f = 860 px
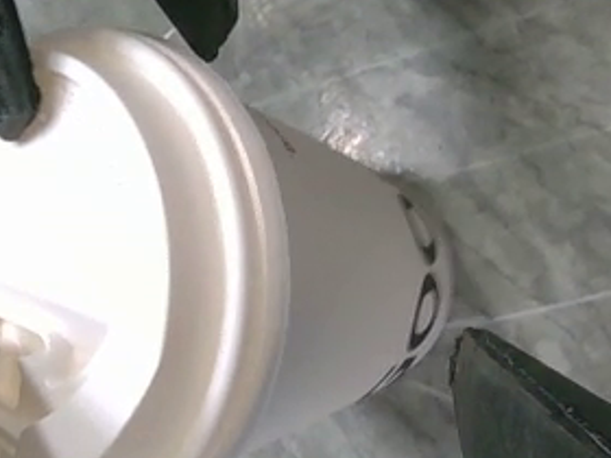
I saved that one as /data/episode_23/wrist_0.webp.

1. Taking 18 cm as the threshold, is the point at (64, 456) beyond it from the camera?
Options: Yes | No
No
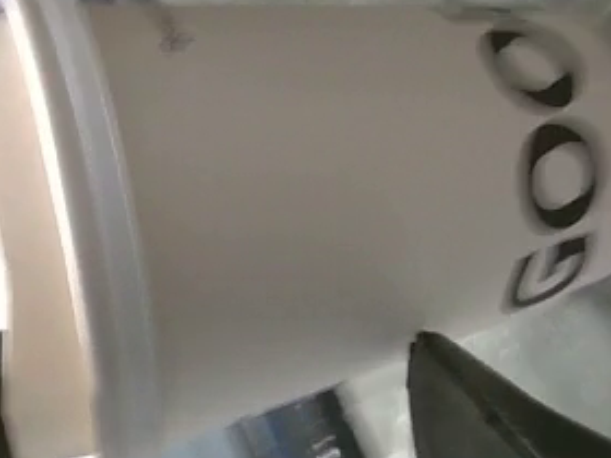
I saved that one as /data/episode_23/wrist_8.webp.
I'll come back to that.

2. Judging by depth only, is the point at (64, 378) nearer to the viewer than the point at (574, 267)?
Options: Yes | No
Yes
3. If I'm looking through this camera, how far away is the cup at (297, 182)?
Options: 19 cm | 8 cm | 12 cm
12 cm
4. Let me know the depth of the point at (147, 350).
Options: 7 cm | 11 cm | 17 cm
11 cm
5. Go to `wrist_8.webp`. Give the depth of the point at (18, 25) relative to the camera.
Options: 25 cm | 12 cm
12 cm
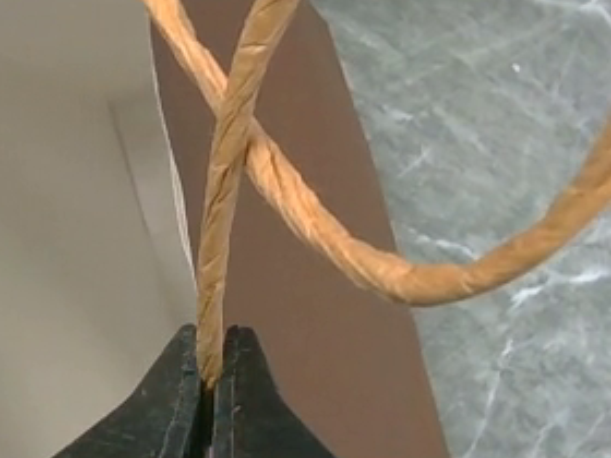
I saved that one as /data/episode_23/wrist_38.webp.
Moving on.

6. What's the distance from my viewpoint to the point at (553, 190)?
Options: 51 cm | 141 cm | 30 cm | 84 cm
51 cm
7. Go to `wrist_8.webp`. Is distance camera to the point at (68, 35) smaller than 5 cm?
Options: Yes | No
No
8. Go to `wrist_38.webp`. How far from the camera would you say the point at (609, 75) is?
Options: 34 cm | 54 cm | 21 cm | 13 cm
54 cm
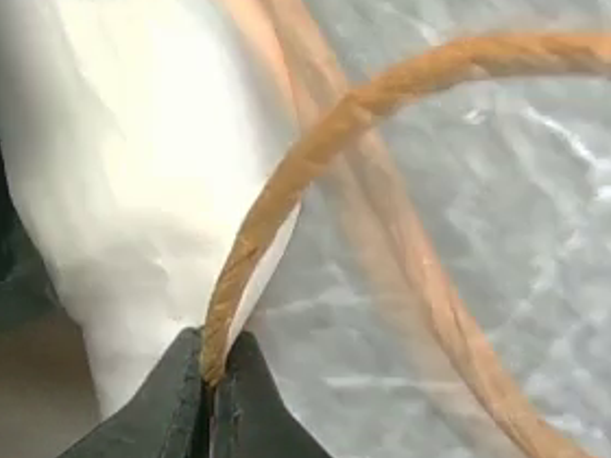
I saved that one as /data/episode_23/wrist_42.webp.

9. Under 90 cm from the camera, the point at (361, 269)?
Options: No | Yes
Yes
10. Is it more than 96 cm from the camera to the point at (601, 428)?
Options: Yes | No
No
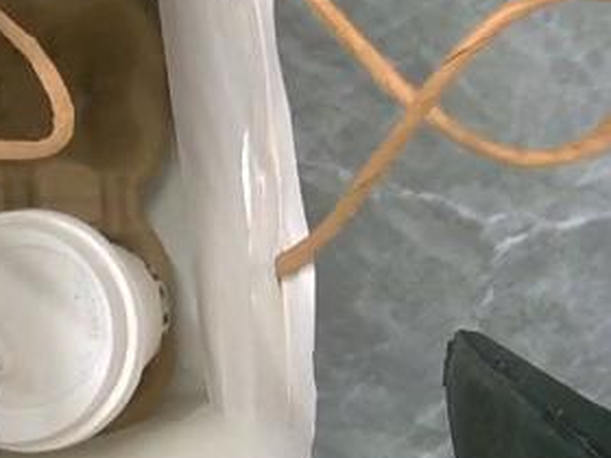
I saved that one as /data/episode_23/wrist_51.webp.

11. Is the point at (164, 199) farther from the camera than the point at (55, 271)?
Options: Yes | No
Yes
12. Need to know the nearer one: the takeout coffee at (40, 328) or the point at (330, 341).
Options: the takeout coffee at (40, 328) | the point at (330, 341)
the takeout coffee at (40, 328)
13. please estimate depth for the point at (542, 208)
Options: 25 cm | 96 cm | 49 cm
49 cm
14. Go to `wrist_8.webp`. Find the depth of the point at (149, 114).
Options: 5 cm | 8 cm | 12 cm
12 cm
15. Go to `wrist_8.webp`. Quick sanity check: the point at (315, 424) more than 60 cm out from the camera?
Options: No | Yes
No
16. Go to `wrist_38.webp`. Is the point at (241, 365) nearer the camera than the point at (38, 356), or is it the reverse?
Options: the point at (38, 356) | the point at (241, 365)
the point at (241, 365)
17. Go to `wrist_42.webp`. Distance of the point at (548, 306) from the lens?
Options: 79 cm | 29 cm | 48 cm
48 cm
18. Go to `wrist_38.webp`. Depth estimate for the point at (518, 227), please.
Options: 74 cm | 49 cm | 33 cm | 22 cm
49 cm
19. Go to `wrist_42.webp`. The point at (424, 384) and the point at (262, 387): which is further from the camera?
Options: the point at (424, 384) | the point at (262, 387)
the point at (424, 384)
